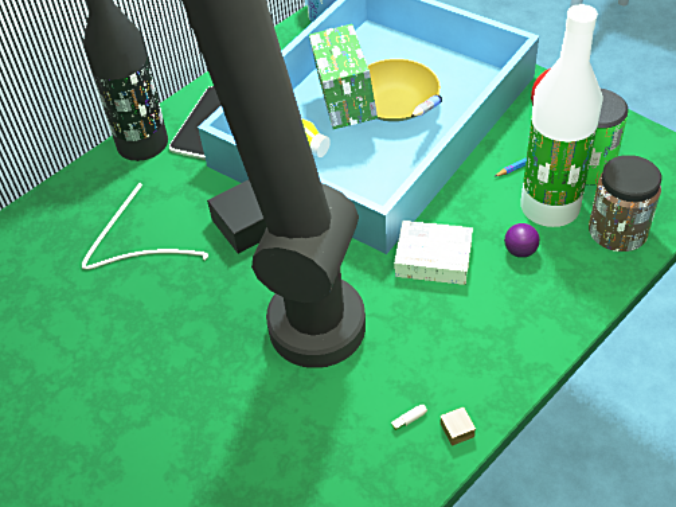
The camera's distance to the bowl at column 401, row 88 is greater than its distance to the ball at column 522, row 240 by twenty-four centimetres.
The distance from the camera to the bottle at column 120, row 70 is one hundred twenty centimetres.
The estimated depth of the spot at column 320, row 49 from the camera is one hundred twenty-eight centimetres.
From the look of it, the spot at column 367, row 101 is one hundred twenty-five centimetres from the camera.
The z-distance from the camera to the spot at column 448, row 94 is one hundred thirty-seven centimetres.
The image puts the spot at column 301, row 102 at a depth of one hundred thirty-eight centimetres.
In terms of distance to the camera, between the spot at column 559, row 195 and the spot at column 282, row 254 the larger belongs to the spot at column 559, row 195.
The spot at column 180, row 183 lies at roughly one hundred twenty-nine centimetres from the camera.
